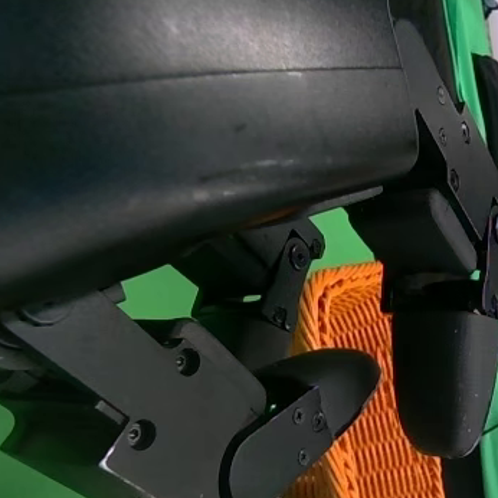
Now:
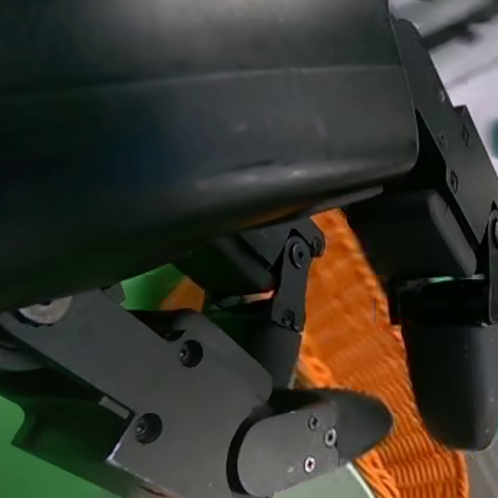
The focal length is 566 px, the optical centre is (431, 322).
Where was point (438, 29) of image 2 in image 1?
out of view
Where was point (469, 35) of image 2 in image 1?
out of view
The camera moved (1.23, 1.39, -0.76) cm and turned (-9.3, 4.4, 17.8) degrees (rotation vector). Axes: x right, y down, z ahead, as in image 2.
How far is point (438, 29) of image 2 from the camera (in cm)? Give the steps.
In image 1: out of view, so can't triangulate
Estimated depth ≈ 77.1 cm
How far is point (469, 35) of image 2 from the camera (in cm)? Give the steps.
In image 1: out of view, so can't triangulate
Estimated depth ≈ 77.9 cm
